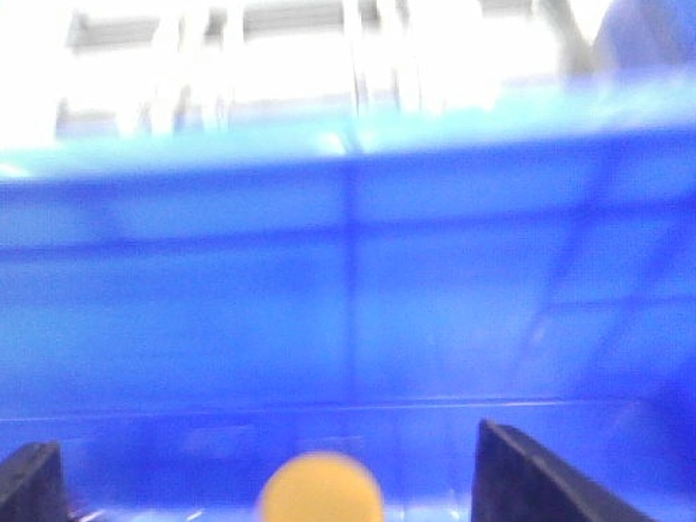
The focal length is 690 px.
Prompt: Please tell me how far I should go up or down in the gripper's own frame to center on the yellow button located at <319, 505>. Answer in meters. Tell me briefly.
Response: Shift 0.065 metres down.

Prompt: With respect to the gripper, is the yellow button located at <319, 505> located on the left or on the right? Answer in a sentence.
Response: The lateral correction needed for the yellow button located at <319, 505> is to the right.

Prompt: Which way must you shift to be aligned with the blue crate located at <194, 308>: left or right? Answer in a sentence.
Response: For alignment with the blue crate located at <194, 308>, the direction of travel is left.

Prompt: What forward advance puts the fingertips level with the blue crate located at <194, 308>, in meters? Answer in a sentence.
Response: The approach-axis offset between the TCP and the blue crate located at <194, 308> is 0.126 metres.

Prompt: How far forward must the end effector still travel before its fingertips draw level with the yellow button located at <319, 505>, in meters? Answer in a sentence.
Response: Measured along the approach axis, the fingertips are short of the yellow button located at <319, 505> by 0.080 metres.

